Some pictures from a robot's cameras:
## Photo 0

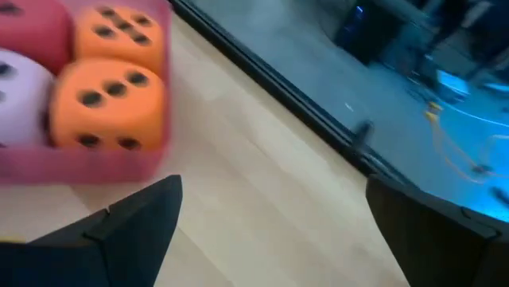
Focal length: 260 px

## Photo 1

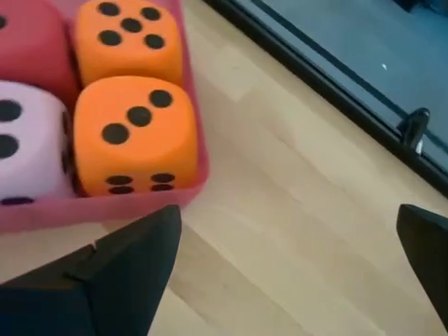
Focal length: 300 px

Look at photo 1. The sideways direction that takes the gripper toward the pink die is left.
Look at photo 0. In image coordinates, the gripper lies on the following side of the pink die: right.
